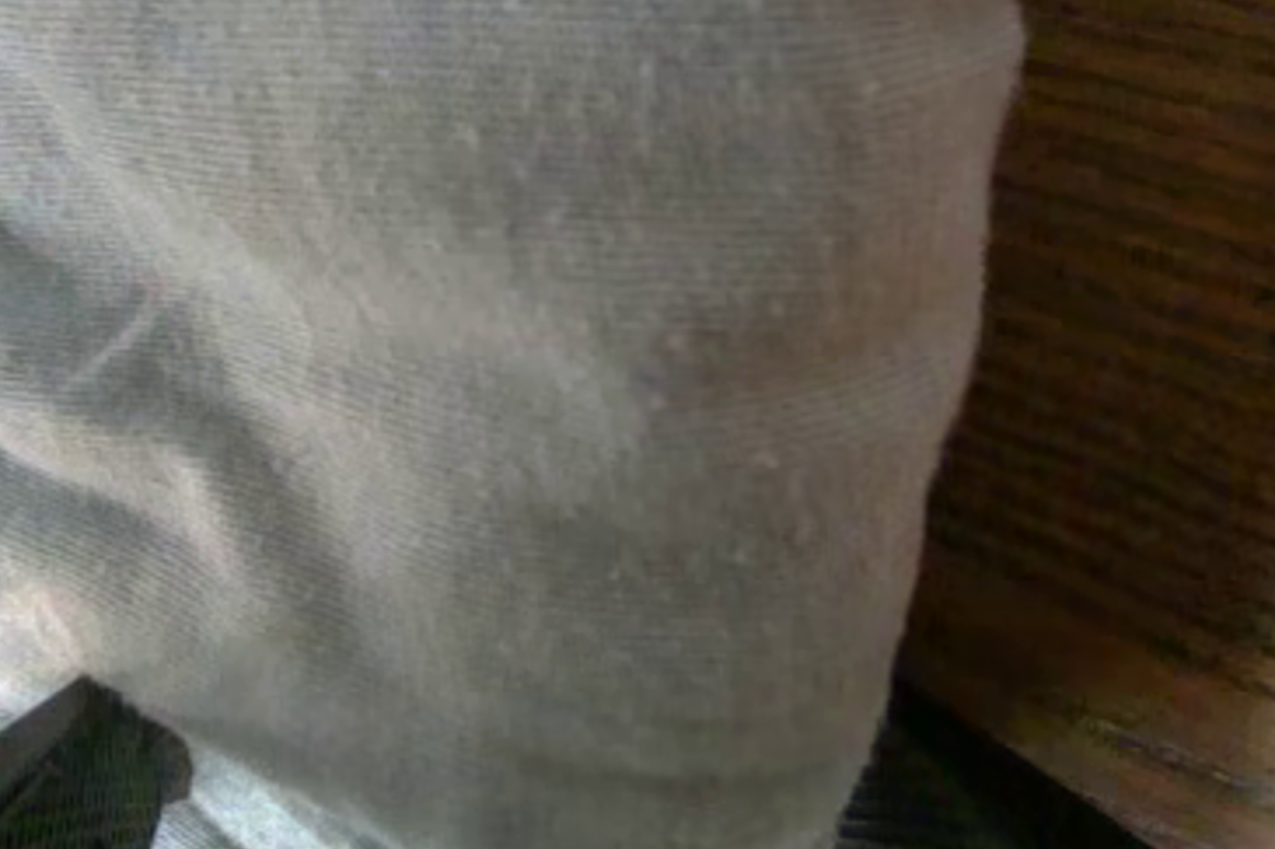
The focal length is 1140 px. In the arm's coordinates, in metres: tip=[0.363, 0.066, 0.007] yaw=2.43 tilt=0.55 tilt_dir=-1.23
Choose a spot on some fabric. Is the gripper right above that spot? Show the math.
Fabric: pixel (305, 85)
Spot straight below the gripper: (490, 726)
Gap right in the image ≈ -0.008 m
Gap up in the image ≈ 0.052 m
Image right, in the arm's axes = (cos(yaw), sin(yaw)) = (cos(2.43), sin(2.43)) = (-0.757, 0.653)
Image up, in the arm's axes = (-sin(yaw), cos(yaw)) = (-0.653, -0.757)
Move = gap right * image right + gap up * image up = -0.008 * (-0.757, 0.653) + 0.052 * (-0.653, -0.757) = (-0.028, -0.045) m
Goal = tip + move = (0.363, 0.066) + (-0.028, -0.045) = (0.335, 0.021) m
Distance to move = sqrt((-0.028)^2 + (-0.045)^2) = 0.053 m
Lined up (within 0.02 m)? 0.053 >= 0.02, so no
